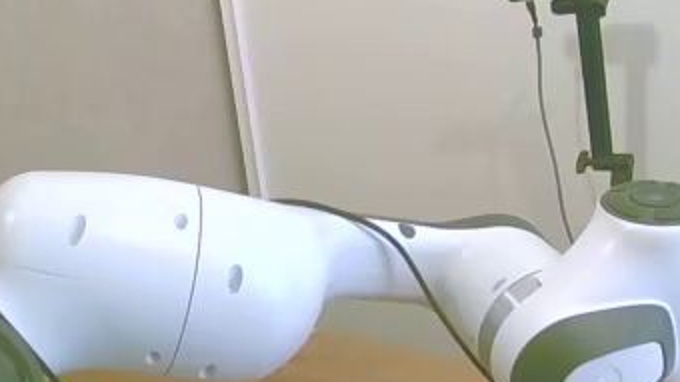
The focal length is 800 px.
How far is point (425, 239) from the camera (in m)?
0.574
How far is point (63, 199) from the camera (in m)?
0.397
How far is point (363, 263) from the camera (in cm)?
55.1
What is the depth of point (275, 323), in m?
0.415
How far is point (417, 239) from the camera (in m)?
0.570
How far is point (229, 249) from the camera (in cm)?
40.6
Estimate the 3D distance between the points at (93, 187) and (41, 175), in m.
0.028
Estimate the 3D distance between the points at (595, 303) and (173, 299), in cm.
26.2
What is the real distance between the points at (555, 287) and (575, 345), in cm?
4.1
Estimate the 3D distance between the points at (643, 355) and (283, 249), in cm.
23.7
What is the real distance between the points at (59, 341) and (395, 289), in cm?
26.0
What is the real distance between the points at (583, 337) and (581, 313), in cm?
1.5
